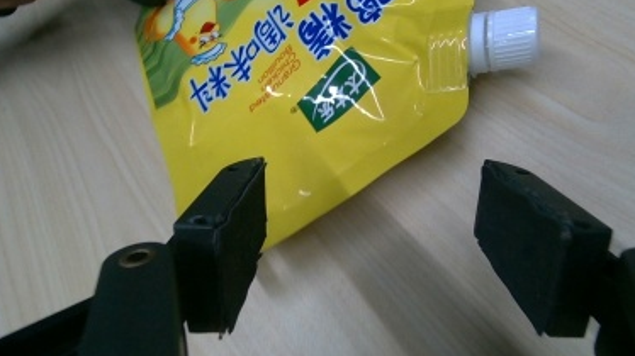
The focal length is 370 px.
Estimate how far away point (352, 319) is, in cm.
12.1
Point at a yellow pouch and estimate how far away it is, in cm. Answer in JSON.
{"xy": [303, 46], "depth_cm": 15.8}
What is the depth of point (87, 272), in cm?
16.2
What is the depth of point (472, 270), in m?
0.116
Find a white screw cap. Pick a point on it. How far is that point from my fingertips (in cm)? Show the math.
Where the fingertips would meet: at (364, 177), depth ≈ 11.2 cm
White screw cap: at (505, 29), depth ≈ 12.9 cm
Ahead = object depth − fingertip depth = 12.9 − 11.2 = 1.7 cm
Right of the fingertips ≈ 5.1 cm
Down from the fingertips ≈ -5.1 cm
Total distance = √(ahead² + right² + down²) = √(1.7² + 5.1² + (-5.1)²) = 7.4 cm
